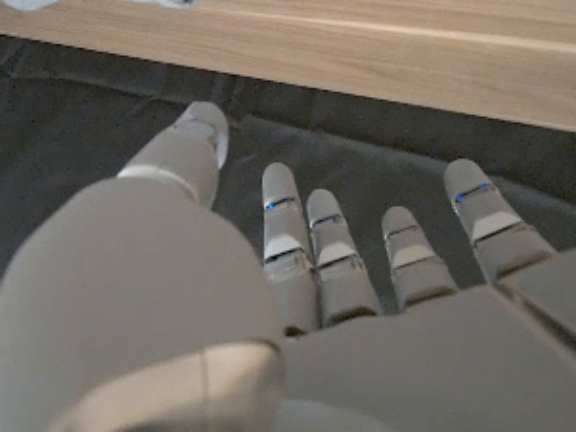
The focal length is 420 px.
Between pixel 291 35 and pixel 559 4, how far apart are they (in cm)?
20.1

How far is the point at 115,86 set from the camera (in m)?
0.582

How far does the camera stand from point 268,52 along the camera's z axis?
45.2 cm

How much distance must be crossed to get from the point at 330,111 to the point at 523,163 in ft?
0.671

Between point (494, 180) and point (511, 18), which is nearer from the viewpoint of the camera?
point (511, 18)

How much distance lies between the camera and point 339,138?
0.512 m

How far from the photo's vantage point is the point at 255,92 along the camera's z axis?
53.7 cm

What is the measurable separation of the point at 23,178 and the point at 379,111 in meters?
0.524

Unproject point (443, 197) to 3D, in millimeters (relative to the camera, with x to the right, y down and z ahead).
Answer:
(161, -18, 484)

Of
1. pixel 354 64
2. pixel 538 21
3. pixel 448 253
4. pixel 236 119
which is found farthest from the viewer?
pixel 236 119

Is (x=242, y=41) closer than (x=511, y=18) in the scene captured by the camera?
No

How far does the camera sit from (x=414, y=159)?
494 millimetres

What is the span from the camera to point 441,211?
48.3cm

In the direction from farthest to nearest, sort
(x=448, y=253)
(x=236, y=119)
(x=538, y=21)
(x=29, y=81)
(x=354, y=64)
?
(x=29, y=81) → (x=236, y=119) → (x=448, y=253) → (x=354, y=64) → (x=538, y=21)

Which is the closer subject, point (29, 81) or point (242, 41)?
point (242, 41)

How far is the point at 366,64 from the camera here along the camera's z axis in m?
0.424

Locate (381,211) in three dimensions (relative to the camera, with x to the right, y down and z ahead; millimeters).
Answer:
(100, -5, 495)

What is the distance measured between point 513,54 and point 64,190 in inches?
21.92

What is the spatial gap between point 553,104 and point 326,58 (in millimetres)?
202

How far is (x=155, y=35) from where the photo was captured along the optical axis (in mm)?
479

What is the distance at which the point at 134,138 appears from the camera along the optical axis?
1.859 feet

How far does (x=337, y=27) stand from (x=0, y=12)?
19.14 inches

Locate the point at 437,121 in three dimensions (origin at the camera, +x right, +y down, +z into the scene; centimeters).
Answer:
(15.8, -9.5, 49.3)
